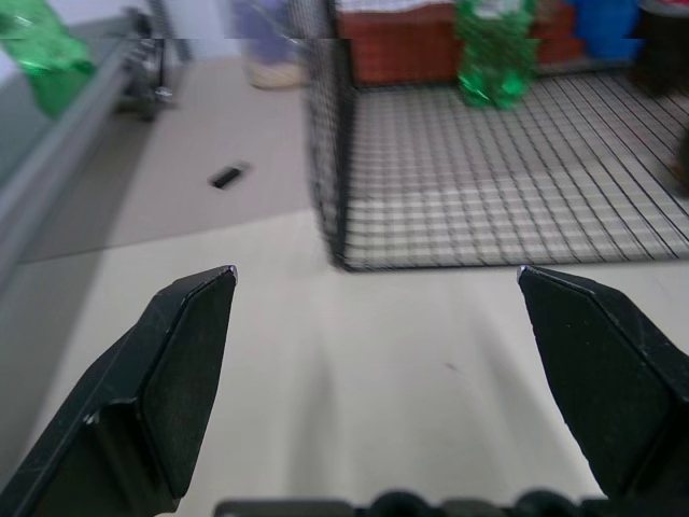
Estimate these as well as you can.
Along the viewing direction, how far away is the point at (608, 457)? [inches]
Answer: 2.9 inches or so.
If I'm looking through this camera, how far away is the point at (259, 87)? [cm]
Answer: I'd estimate 46.1 centimetres.
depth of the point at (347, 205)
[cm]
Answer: Looks like 29.8 centimetres.
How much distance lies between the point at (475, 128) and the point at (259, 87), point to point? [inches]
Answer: Straight line: 9.5 inches.
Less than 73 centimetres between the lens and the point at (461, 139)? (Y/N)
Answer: Y
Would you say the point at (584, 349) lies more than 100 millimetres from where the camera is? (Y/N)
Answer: N
